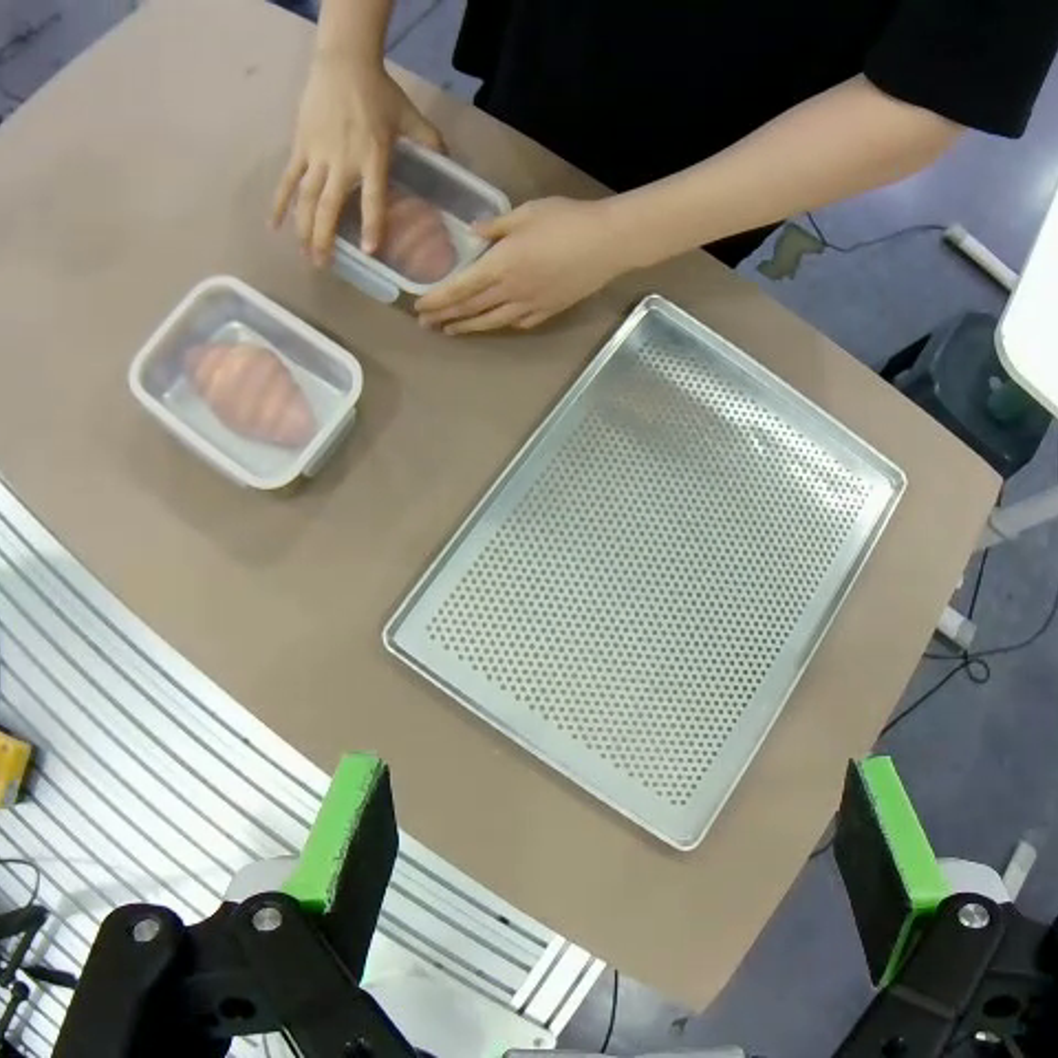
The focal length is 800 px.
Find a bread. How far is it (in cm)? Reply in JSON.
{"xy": [247, 384], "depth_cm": 63.9}
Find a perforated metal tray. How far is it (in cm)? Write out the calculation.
Location: (629, 607)
Opposite edges: (512, 465), (801, 666)
Size in pixels = sqrt((801 - 512)^2 + (666 - 465)^2) = 352 px
True size: about 30.4 cm
Depth = focal length * true size / size in pixels = 800 * 30.4 / 352 = 69.1 cm
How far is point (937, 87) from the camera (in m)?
0.495
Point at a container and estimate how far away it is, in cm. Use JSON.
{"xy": [223, 314], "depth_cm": 63.4}
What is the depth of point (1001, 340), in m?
0.819
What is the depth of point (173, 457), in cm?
62.2
